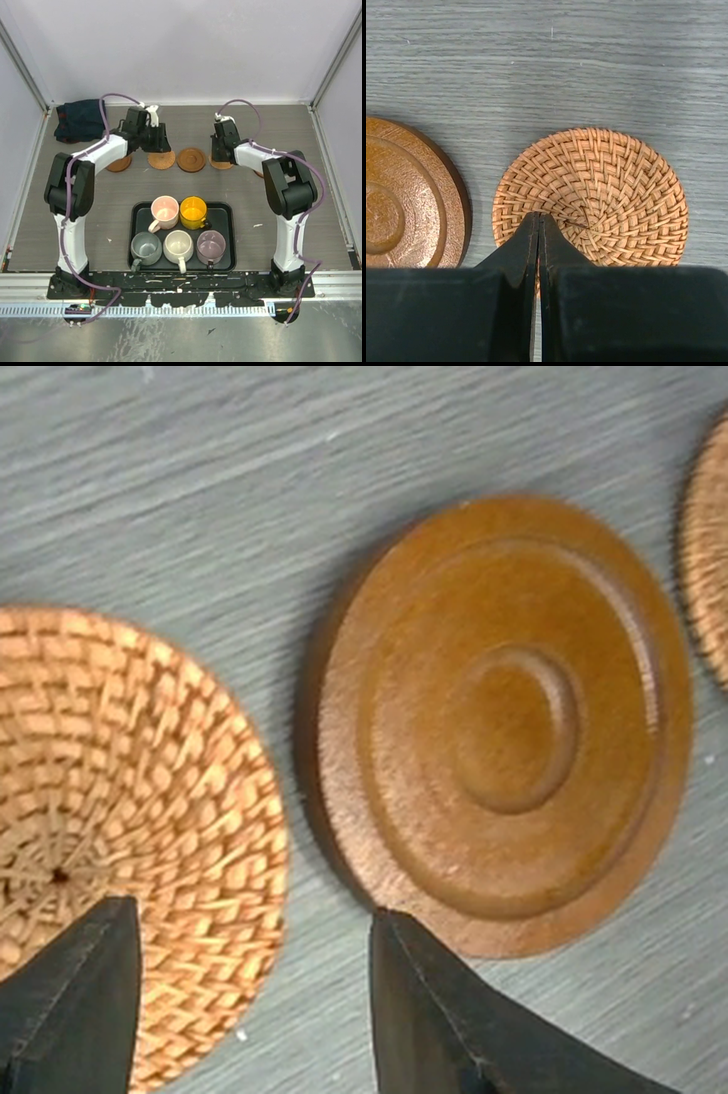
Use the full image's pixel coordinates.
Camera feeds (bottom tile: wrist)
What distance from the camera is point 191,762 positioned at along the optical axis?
0.20m

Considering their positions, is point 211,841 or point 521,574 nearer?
point 211,841

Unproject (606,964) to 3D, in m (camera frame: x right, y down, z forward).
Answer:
(0.065, 0.064, 0.266)

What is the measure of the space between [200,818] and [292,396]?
0.09 metres

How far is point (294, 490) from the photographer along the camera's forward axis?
21.6 cm

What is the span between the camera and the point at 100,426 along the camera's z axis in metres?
0.20

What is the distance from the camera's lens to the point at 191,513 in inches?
8.05

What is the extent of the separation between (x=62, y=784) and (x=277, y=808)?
47 millimetres

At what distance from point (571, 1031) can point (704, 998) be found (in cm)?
4.8

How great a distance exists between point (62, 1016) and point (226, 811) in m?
0.11

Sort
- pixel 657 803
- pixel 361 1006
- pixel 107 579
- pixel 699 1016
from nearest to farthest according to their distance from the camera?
1. pixel 107 579
2. pixel 361 1006
3. pixel 657 803
4. pixel 699 1016

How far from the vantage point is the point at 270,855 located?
210mm

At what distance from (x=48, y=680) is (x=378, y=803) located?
0.08 m

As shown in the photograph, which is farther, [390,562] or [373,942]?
[390,562]

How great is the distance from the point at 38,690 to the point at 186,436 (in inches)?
2.44

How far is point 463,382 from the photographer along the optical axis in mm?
236

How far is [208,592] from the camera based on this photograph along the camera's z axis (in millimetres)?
207

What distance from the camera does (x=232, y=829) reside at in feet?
0.67

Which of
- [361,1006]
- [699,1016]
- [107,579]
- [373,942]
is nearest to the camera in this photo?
[373,942]

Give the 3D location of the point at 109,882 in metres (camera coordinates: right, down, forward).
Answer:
(-0.052, 0.031, 0.193)

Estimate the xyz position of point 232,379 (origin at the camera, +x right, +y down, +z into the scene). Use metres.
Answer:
(-0.028, -0.073, 0.208)

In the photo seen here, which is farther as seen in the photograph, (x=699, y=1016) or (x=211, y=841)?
(x=699, y=1016)

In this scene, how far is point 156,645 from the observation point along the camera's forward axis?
0.20m
